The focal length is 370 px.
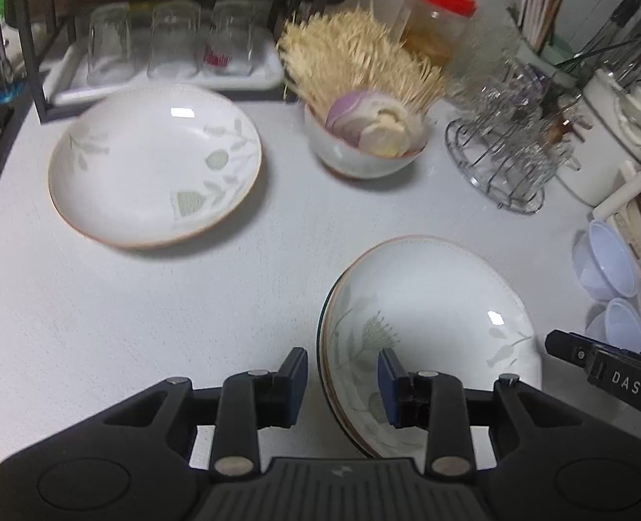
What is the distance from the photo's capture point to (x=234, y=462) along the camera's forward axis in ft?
0.201

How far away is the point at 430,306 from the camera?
29.8cm

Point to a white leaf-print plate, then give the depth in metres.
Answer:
(433, 327), 0.291 metres

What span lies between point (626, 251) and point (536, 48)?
0.330m

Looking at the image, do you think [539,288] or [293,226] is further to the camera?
[539,288]

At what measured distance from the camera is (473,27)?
0.412m

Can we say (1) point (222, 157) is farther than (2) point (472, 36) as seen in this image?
No

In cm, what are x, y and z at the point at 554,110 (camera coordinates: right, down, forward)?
(25.2, -16.8, 32.2)

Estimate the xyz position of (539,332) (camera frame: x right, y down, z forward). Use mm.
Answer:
(228, 75, 334)

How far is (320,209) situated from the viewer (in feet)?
1.087

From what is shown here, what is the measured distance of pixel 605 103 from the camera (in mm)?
389

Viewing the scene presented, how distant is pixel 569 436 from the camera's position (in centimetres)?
5.7

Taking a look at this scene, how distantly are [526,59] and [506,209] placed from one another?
0.249 metres

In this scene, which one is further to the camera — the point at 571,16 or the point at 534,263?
the point at 571,16

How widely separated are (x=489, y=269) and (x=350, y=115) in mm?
169

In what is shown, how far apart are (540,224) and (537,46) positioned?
27.3cm

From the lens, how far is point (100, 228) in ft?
0.842

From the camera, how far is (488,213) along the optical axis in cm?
40.0
